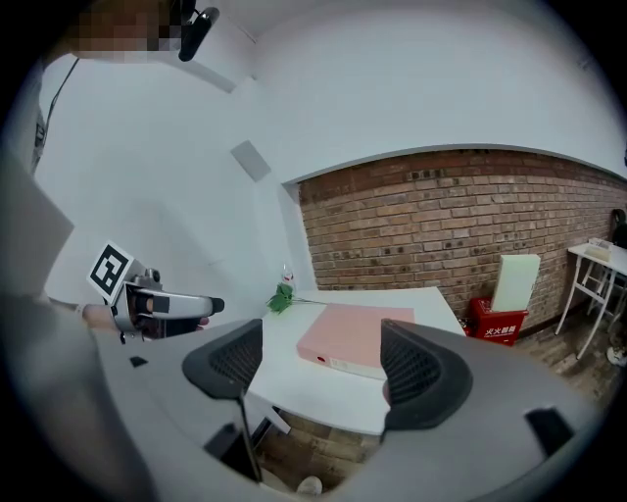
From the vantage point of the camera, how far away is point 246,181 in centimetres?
79.7

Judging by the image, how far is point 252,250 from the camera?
2.602 ft

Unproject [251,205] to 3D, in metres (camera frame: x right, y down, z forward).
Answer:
(-0.380, -0.268, 0.821)

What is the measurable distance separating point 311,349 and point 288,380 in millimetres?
113

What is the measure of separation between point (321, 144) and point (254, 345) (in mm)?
895

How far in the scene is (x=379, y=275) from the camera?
0.896m

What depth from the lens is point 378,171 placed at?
0.763m

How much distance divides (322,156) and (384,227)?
0.537 meters

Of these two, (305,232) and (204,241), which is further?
(305,232)

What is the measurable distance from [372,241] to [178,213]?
3.256 feet

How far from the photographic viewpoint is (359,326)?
42.3cm

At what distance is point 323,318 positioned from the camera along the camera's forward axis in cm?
50.6

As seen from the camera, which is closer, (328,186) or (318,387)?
(318,387)

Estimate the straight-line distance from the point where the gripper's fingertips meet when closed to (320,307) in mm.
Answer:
612

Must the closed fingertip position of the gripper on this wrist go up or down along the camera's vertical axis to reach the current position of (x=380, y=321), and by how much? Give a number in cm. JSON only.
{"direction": "down", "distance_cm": 17.2}

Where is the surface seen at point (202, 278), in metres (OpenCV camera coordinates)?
(-0.472, 0.120, 0.527)

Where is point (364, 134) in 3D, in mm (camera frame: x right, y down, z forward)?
(251, -584, 616)

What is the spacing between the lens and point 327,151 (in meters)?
0.704

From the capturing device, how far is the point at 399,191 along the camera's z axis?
748mm

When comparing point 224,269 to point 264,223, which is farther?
point 264,223

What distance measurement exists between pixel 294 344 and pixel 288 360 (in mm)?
70

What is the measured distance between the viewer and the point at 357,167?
2.636ft

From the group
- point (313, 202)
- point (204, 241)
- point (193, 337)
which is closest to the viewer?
point (193, 337)

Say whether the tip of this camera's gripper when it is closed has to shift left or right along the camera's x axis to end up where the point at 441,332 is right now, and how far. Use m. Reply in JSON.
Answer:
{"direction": "right", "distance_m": 0.065}

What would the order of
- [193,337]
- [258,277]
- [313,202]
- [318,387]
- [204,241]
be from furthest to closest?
[313,202] → [258,277] → [204,241] → [318,387] → [193,337]

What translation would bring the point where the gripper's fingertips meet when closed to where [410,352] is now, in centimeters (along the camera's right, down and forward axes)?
(5.2, -0.5, -5.3)

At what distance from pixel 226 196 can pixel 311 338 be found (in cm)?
75.4
